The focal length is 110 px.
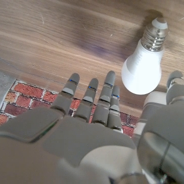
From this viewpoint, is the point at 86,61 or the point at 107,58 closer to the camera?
the point at 107,58

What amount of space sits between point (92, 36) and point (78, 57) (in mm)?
84

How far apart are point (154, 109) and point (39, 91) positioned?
0.768 metres

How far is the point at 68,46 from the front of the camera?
9.44 inches

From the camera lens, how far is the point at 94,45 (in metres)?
0.203

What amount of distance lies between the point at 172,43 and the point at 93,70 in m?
0.189

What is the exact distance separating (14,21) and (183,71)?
30.6cm

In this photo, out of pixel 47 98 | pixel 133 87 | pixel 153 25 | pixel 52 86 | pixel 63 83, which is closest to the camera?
pixel 153 25

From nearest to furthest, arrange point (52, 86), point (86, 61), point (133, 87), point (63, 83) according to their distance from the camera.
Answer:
point (133, 87) < point (86, 61) < point (63, 83) < point (52, 86)

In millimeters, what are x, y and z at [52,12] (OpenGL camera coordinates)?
(-52, 102, -176)

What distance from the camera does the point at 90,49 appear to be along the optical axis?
22.0 cm

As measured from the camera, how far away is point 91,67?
28.2 cm

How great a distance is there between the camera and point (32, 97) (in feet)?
2.739

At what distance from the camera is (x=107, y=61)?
0.233 meters

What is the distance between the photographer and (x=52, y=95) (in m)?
0.823

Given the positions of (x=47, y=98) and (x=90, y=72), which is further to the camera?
(x=47, y=98)

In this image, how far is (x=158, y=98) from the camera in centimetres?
24.7

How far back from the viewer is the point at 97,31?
0.171 metres

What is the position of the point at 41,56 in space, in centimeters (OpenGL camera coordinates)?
(-12.7, 8.7, -33.6)

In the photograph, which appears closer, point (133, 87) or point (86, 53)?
point (133, 87)

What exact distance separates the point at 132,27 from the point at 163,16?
0.124 feet

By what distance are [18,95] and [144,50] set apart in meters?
0.900

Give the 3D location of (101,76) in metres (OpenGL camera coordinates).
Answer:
(0.028, 0.039, -0.310)
